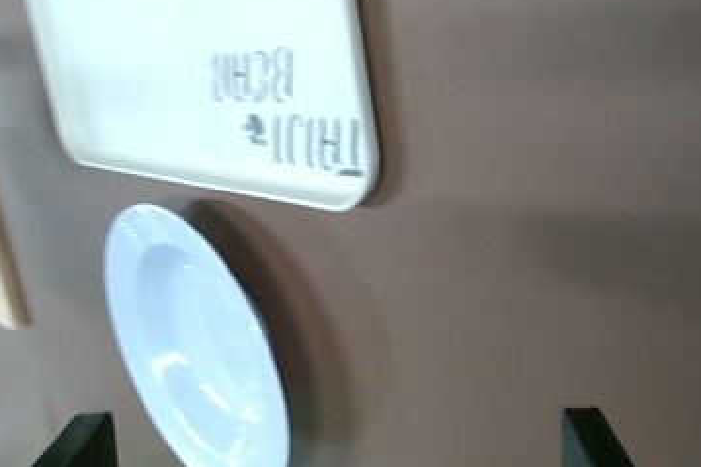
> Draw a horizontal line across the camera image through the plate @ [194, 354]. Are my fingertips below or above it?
below
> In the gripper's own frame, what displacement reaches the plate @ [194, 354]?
0.134m to the left; 0.144m down; 0.393m forward
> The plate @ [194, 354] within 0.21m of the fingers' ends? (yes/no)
no
